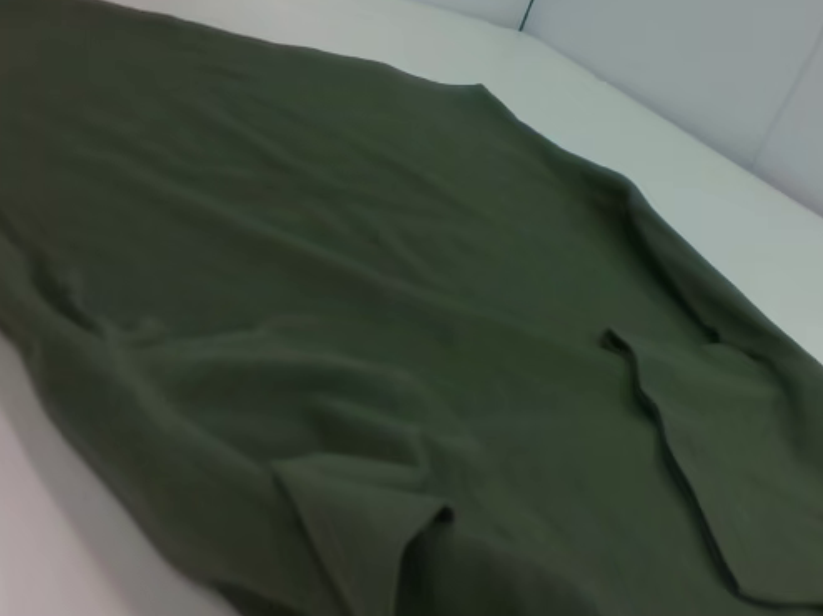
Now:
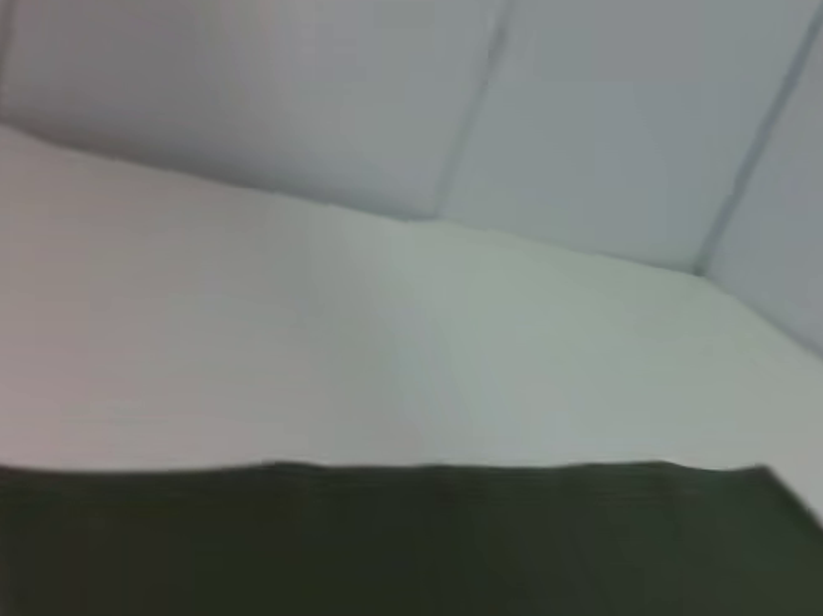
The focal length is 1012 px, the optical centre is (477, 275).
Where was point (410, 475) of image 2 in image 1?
[237, 94]
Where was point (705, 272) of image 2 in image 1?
[523, 27]
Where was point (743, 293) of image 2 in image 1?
[560, 44]
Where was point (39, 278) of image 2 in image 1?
out of view
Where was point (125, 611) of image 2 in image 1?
out of view
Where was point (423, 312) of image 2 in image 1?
[251, 11]
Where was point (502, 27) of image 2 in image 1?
out of view
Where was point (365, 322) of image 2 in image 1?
[194, 8]
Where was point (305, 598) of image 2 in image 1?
[144, 138]
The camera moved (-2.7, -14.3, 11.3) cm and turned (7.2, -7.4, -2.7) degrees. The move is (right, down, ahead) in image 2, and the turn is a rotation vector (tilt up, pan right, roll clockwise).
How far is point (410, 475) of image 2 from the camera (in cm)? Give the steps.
Match in image 1: (237, 94)
Lens distortion: small
With the camera's turn undone = (237, 94) rotated by (-7.2, 7.4, 2.7) degrees = (380, 218)
Disparity in y = 218 - 475 = -257 px
Pixels from centre = 218 - 275 = -57 px
Depth = (focal length · move down - pixels from centre · move ahead) / disparity = (1012 · (-14.3) - (-57) · 11.3) / (-257) = (-14471.6 - (-644.1)) / (-257) = -13827.5 / (-257) = 53.8 cm
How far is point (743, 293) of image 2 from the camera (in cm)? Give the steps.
Match in image 1: (560, 44)
Lens distortion: small
With the camera's turn undone = (560, 44) rotated by (-7.2, 7.4, 2.7) degrees = (699, 179)
Disparity in y = 179 - 293 = -114 px
Pixels from centre = 179 - 275 = -96 px
Depth = (focal length · move down - pixels from centre · move ahead) / disparity = (1012 · (-14.3) - (-96) · 11.3) / (-114) = (-14471.6 - (-1084.8)) / (-114) = -13386.8 / (-114) = 117.4 cm
